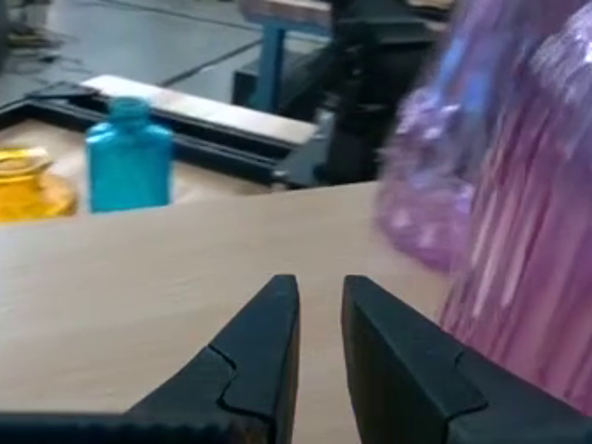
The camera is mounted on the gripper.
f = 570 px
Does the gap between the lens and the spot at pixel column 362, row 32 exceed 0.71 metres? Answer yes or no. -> no
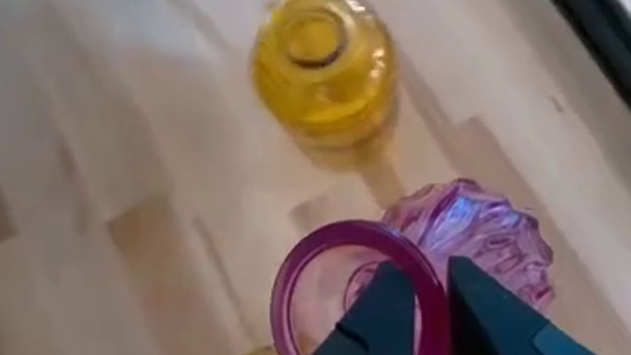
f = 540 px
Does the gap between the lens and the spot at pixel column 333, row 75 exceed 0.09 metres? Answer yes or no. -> yes
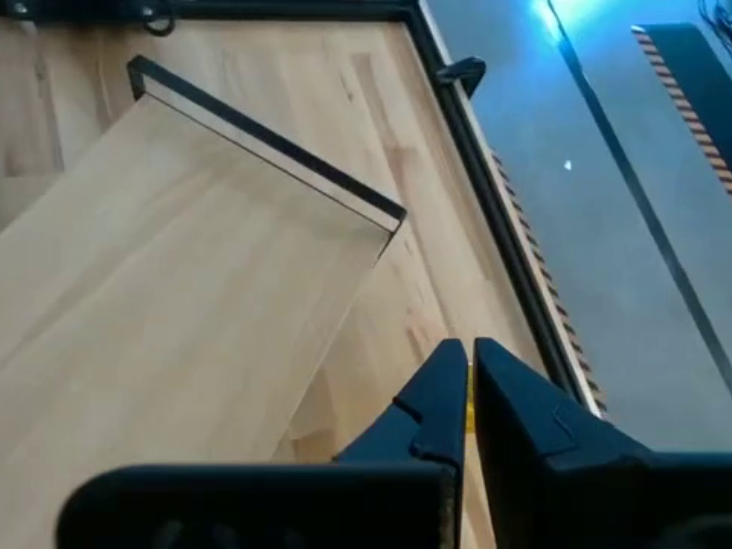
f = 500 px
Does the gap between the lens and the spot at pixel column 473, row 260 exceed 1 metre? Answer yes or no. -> no
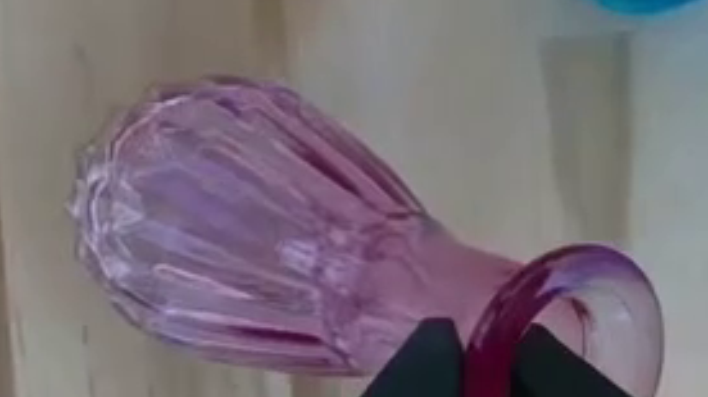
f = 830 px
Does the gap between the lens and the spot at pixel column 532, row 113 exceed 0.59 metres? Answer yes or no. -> no
